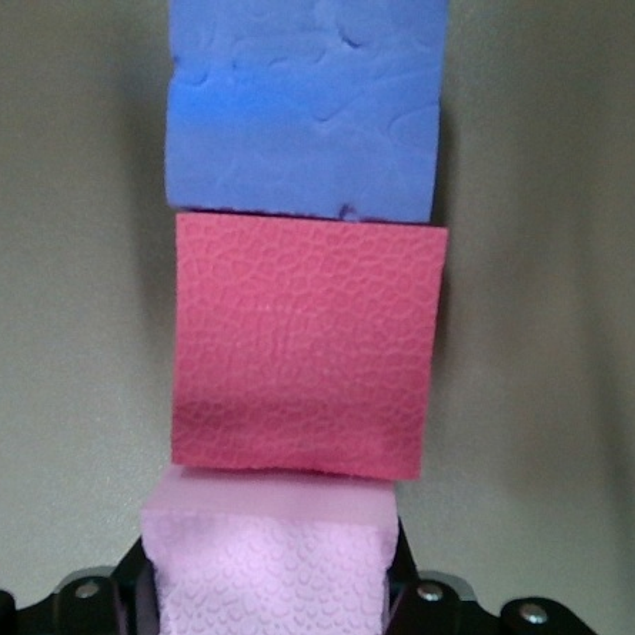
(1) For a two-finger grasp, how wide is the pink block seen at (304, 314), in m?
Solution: about 0.059 m
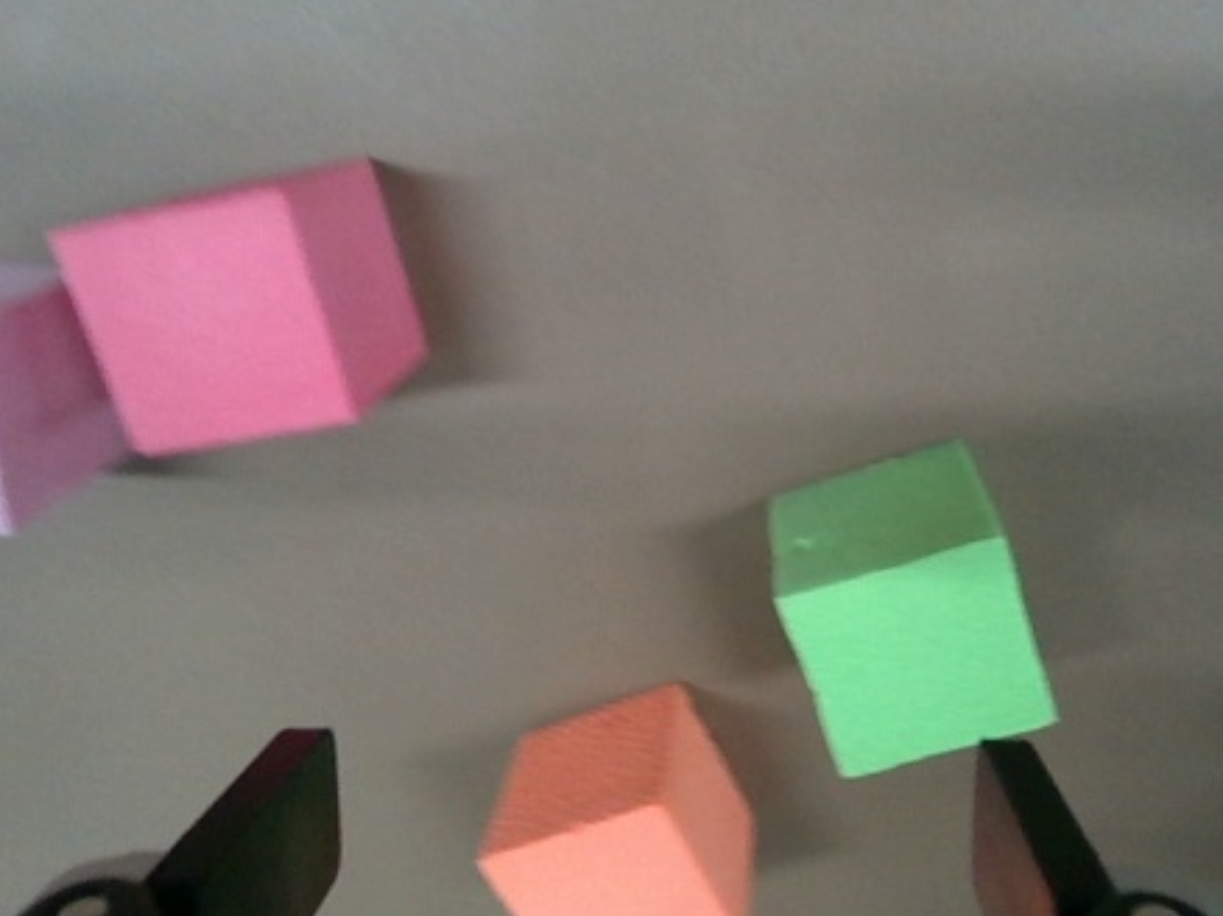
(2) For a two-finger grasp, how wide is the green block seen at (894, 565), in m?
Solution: about 0.060 m
